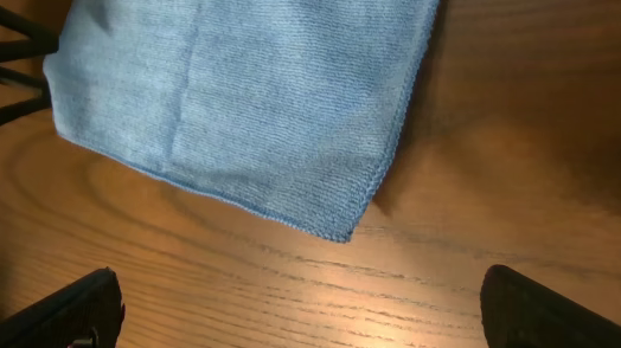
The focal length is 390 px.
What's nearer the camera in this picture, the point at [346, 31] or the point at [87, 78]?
The point at [346, 31]
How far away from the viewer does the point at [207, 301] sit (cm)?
24.2 centimetres
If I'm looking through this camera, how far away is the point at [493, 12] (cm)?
16.8 centimetres
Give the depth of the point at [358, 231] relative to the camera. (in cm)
19.8 centimetres
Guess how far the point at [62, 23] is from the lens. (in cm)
30.6 centimetres
